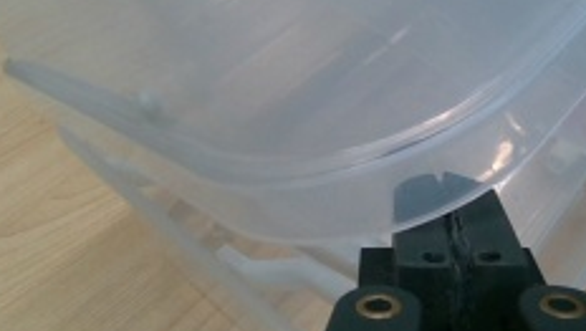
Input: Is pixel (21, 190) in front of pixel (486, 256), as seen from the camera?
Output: No.
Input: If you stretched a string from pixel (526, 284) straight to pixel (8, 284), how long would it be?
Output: 10.6 in.
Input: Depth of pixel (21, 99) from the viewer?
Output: 13.9 in.
